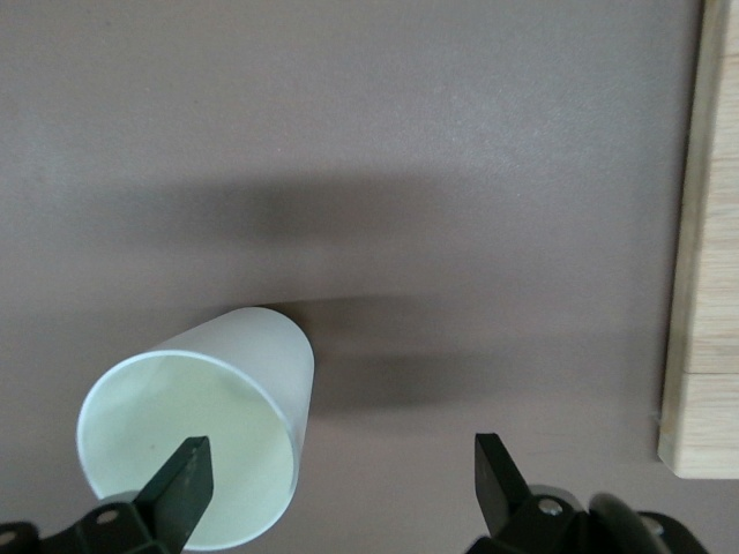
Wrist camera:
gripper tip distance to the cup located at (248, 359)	0.046m
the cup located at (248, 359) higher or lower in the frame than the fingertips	higher
